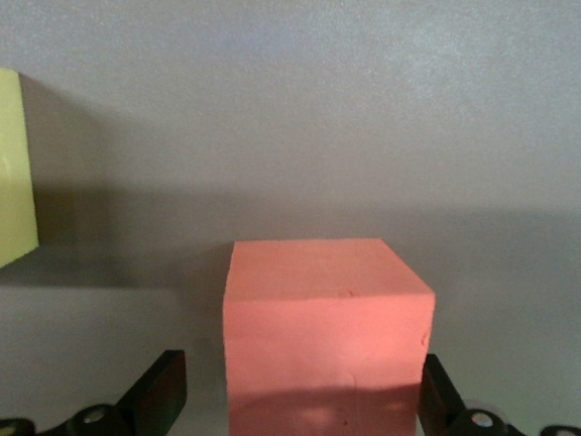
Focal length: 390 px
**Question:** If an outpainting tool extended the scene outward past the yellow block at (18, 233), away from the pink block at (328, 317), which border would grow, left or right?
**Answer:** Left.

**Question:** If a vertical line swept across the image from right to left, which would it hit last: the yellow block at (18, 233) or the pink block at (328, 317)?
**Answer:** The yellow block.

